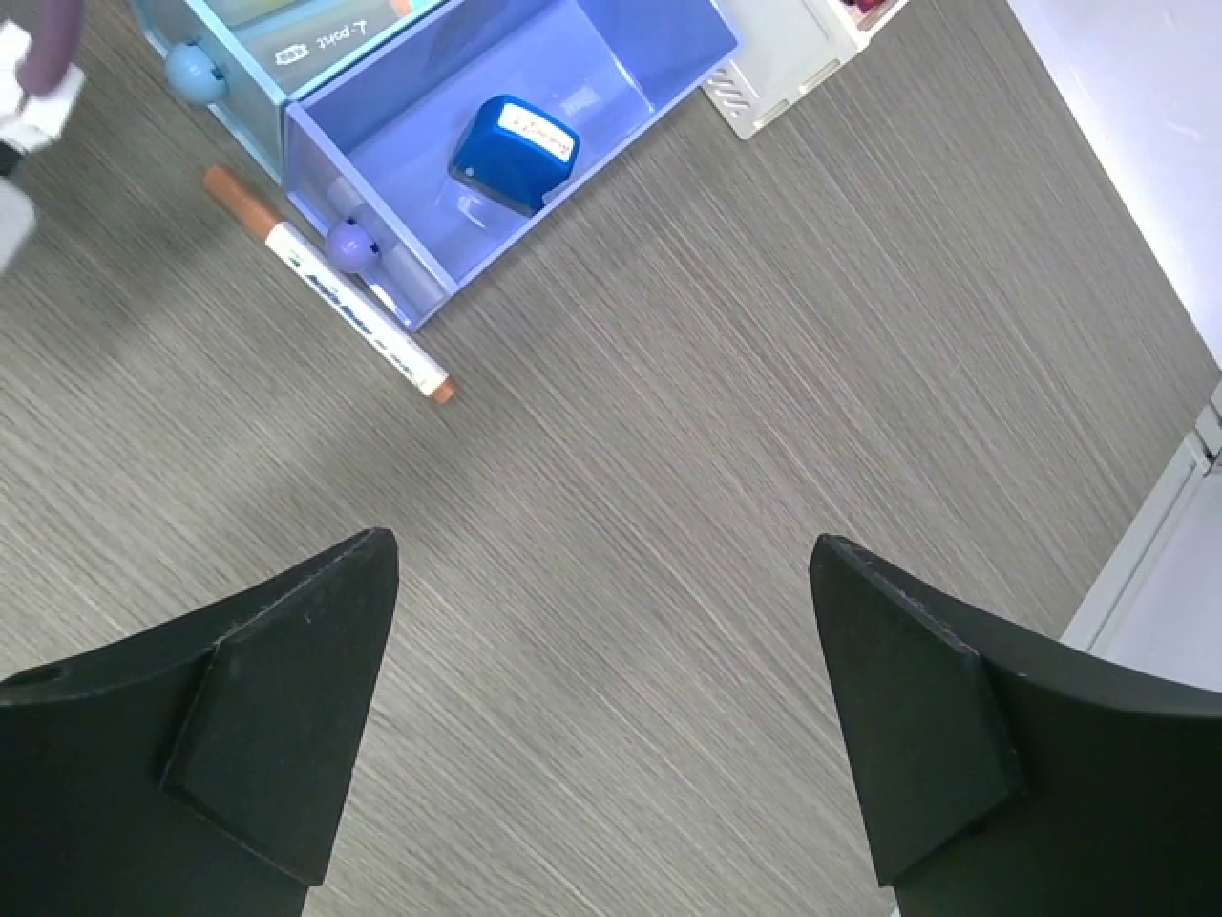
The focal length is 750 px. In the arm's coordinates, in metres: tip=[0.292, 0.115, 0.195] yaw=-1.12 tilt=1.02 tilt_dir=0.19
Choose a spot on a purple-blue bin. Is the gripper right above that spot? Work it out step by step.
Purple-blue bin: pixel (604, 65)
Going straight down, the gripper lands at: (437, 536)
Offset right in the image: about 0.069 m
Offset up in the image: about 0.222 m
Image right, in the arm's axes = (cos(yaw), sin(yaw)) = (cos(-1.12), sin(-1.12)) = (0.436, -0.900)
Image up, in the arm's axes = (-sin(yaw), cos(yaw)) = (0.900, 0.436)
Move = offset right * image right + offset up * image up = 0.069 * (0.436, -0.900) + 0.222 * (0.900, 0.436) = (0.230, 0.035) m
New position = tip + move = (0.292, 0.115) + (0.230, 0.035) = (0.522, 0.150) m
Length of the move = sqrt(0.230^2 + 0.035^2) = 0.233 m
Lined up (within 0.02 m)? 0.233 >= 0.02, so no
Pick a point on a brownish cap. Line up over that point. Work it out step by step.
Brownish cap: pixel (256, 214)
Going straight down, the gripper lands at: (437, 536)
Offset right in the image: about -0.075 m
Offset up in the image: about 0.121 m
Image right, in the arm's axes = (cos(yaw), sin(yaw)) = (cos(-1.12), sin(-1.12)) = (0.436, -0.900)
Image up, in the arm's axes = (-sin(yaw), cos(yaw)) = (0.900, 0.436)
Move = offset right * image right + offset up * image up = -0.075 * (0.436, -0.900) + 0.121 * (0.900, 0.436) = (0.076, 0.120) m
New position = tip + move = (0.292, 0.115) + (0.076, 0.120) = (0.368, 0.235) m
Length of the move = sqrt(0.076^2 + 0.120^2) = 0.142 m
Already lined up (within 0.02 m)? 0.142 >= 0.02, so no
